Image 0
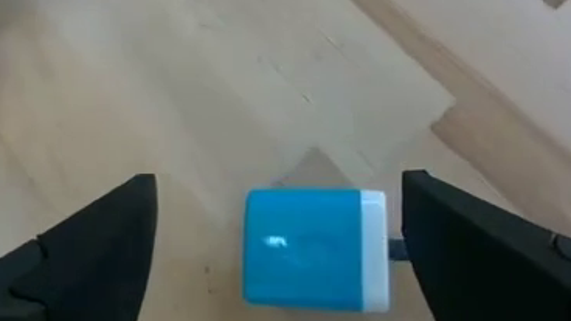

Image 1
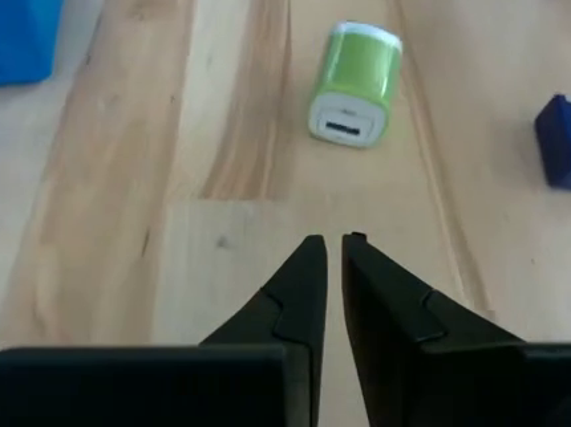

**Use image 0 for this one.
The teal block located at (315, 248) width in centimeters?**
Approx. 4.0 cm.

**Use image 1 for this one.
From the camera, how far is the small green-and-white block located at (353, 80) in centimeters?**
Approx. 14.7 cm.

